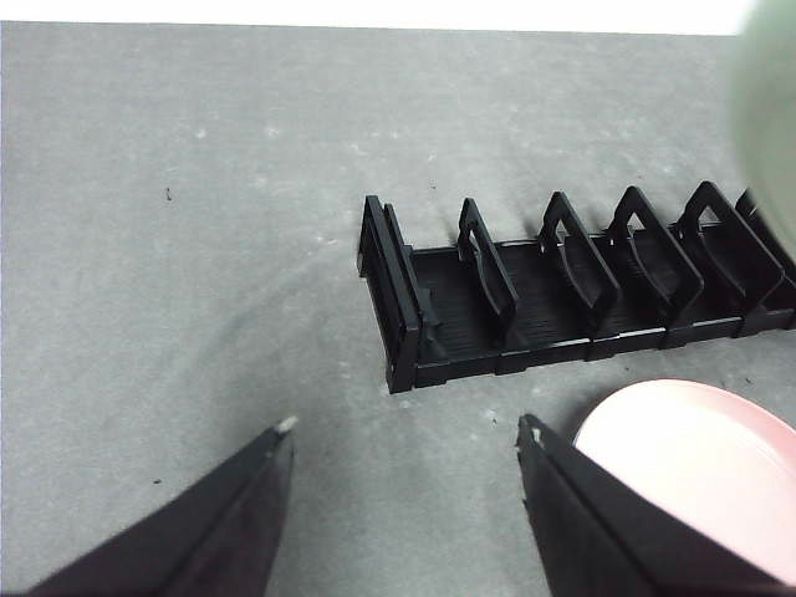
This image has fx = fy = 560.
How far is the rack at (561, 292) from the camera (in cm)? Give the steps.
Real size ≈ 12.6 cm
Edge pixels: (564, 194), (591, 358)
Size in pixels = sqrt((591 - 564)^2 + (358 - 194)^2) = 166 px
Depth = focal length * real size / size in pixels = 560 * 12.6 / 166 = 42.5 cm
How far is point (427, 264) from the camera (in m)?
0.469
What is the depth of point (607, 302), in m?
0.390
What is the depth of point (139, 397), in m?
0.369
